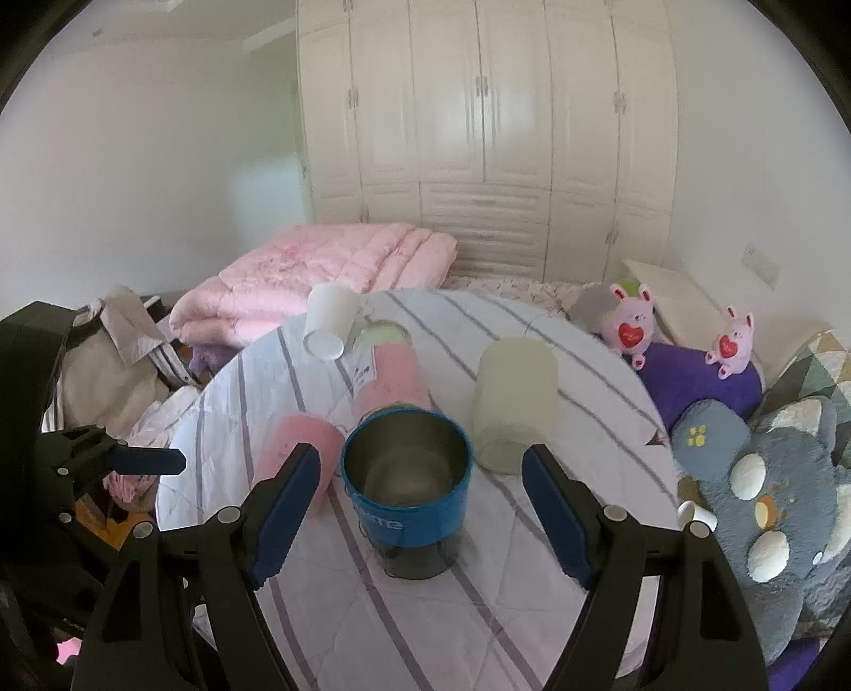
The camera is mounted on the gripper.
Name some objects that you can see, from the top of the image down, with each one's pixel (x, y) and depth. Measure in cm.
- pink quilt: [272, 283], 100.1 cm
- white cup: [331, 314], 39.0 cm
- pink plush toy: [628, 329], 56.1 cm
- purple cushion: [211, 358], 113.9 cm
- pink cup: [388, 375], 27.6 cm
- purple cushion: [675, 378], 56.2 cm
- white cup: [515, 404], 24.4 cm
- blue cup: [434, 428], 18.0 cm
- pink cup: [289, 431], 23.4 cm

